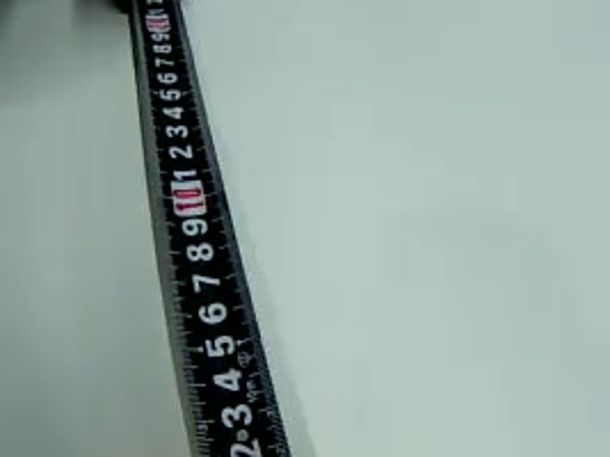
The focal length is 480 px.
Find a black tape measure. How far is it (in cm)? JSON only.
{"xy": [238, 433], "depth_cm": 11.5}
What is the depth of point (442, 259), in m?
0.153
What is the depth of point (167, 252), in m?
0.139
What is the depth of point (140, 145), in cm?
17.5
